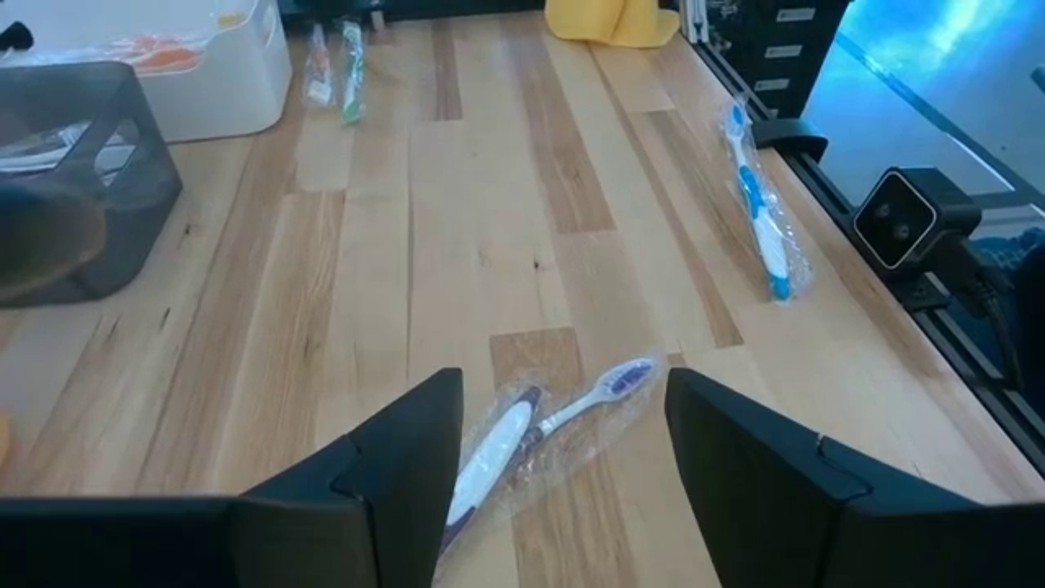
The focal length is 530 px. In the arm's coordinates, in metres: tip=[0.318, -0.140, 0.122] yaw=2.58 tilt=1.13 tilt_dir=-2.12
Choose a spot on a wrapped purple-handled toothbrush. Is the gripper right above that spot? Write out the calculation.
Wrapped purple-handled toothbrush: pixel (531, 440)
Where the gripper would land: below the image
Offset right in the image ~ -0.012 m
Offset up in the image ~ 0.060 m
Image right, in the arm's axes = (cos(yaw), sin(yaw)) = (cos(2.58), sin(2.58)) = (-0.846, 0.533)
Image up, in the arm's axes = (-sin(yaw), cos(yaw)) = (-0.533, -0.846)
Move = offset right * image right + offset up * image up = -0.012 * (-0.846, 0.533) + 0.060 * (-0.533, -0.846) = (-0.022, -0.057) m
New position = tip + move = (0.318, -0.140) + (-0.022, -0.057) = (0.296, -0.197) m
Length of the move = sqrt((-0.022)**2 + (-0.057)**2) = 0.061 m
Lined up (within 0.02 m)? 0.061 >= 0.02, so no
